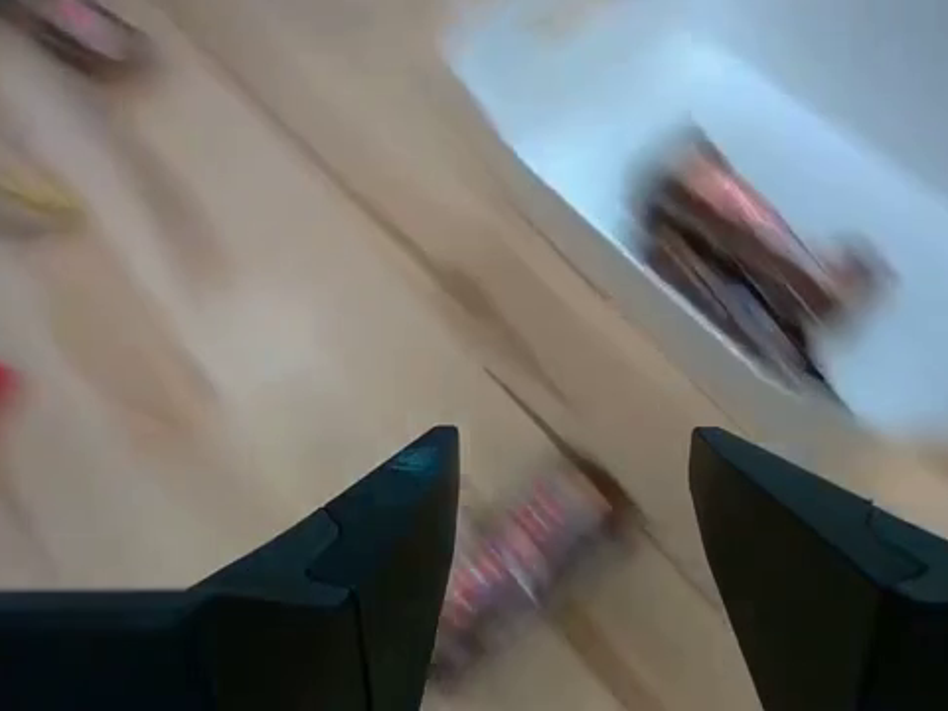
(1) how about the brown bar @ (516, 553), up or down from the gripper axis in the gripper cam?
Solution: down
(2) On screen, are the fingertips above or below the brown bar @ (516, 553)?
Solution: above
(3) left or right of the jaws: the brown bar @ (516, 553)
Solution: left
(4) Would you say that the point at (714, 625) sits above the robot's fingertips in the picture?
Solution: no
